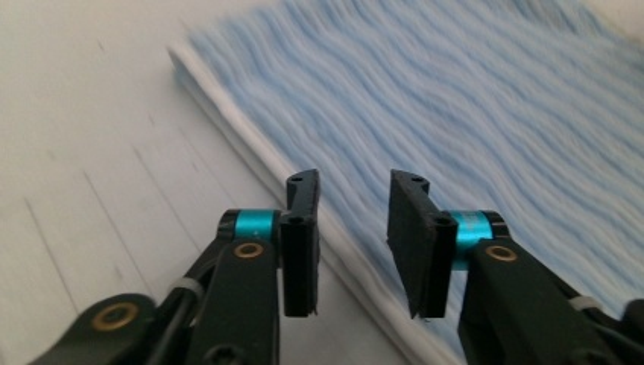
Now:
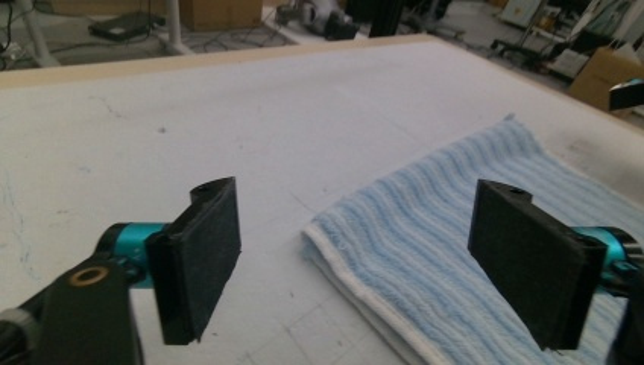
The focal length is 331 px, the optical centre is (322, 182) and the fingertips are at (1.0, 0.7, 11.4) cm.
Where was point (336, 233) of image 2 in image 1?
[208, 47]
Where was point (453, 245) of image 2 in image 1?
[360, 71]
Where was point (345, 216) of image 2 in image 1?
[223, 32]
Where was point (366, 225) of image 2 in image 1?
[252, 45]
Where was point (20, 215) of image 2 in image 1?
out of view
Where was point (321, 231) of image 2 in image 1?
[187, 43]
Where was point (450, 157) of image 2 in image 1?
out of view
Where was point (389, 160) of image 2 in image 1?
out of view
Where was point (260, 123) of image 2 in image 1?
out of view
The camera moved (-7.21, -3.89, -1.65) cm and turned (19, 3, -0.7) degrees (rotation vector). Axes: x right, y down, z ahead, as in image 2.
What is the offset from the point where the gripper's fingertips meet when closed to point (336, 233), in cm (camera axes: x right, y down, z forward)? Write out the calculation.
In image 1: (208, 47)
Lens distortion: small
Corrected for the turn = (208, 47) rotated by (-19, -3, 0.7) degrees = (198, 161)
Parallax in x = 198 − 336 = -138 px
Pixels from centre = 198 − 322 = -124 px
Depth = (focal length × move right − pixels from centre × move ahead) / parallax = (331 × (-7.21) − (-124) × (-1.65)) / (-138) = (-2386.51 − 204.6) / (-138) = -2591.11 / (-138) = 18.8 cm
Right of the camera = (x − centre x) × depth / focal length = (336 − 322) × 18.8 / 331 = 0.8 cm
Down from the camera = (y − centre y) × depth / focal length = (233 − 182) × 18.8 / 331 = 2.9 cm
From the fingertips = (right, down, depth) − fingertips = (0.8, 2.9, 18.8) − (1.0, 0.7, 11.4) = (-0.2, 2.2, 7.4) cm
Between the fingers? no
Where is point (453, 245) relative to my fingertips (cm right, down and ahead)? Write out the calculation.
In image 1: (360, 71)
Lens distortion: small
Corrected for the turn = (360, 71) rotated by (-19, -3, 0.7) degrees = (341, 185)
Parallax in x = 341 − 453 = -112 px
Pixels from centre = 341 − 322 = 19 px
Depth = (focal length × move right − pixels from centre × move ahead) / parallax = (331 × (-7.21) − 19 × (-1.65)) / (-112) = (-2386.51 − (-31.35)) / (-112) = -2355.16 / (-112) = 21.0 cm
Right of the camera = (x − centre x) × depth / focal length = (453 − 322) × 21.0 / 331 = 8.3 cm
Down from the camera = (y − centre y) × depth / focal length = (245 − 182) × 21.0 / 331 = 4.0 cm
From the fingertips = (right, down, depth) − fingertips = (8.3, 4.0, 21.0) − (1.0, 0.7, 11.4) = (7.3, 3.3, 9.6) cm
Between the fingers? no
